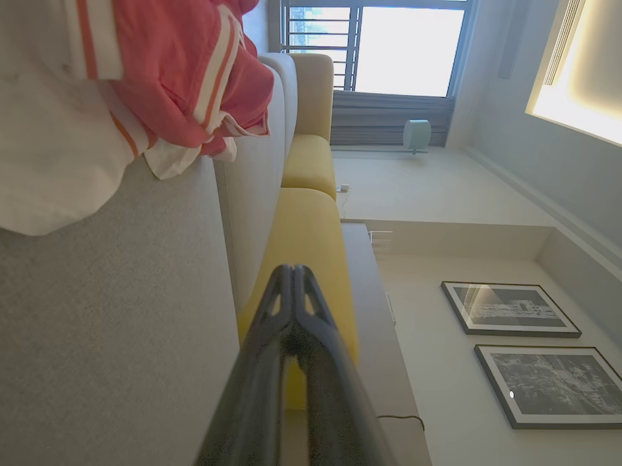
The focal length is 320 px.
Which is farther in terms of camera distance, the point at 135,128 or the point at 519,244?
the point at 519,244

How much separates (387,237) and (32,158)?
2041 mm

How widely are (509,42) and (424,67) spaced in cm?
74.6

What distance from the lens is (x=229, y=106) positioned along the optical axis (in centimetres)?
24.0

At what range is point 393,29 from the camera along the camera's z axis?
3066mm

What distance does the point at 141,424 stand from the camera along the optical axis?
24.2 centimetres

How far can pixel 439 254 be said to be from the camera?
7.057ft

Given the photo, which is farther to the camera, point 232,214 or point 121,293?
point 232,214

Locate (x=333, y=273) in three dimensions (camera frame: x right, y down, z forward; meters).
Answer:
(0.073, 0.137, 1.097)

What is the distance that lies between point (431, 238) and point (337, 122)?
5.905 ft

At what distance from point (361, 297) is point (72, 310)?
1354mm

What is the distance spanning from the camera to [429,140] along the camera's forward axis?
310.7cm

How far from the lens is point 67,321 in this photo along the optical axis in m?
0.162

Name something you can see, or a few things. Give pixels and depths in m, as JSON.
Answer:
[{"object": "jersey", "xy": [70, 91], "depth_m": 0.132}]

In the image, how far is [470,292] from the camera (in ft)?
6.010

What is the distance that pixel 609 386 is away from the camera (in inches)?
54.54

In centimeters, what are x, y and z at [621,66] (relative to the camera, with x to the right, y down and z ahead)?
(182.3, -97.6, 184.6)
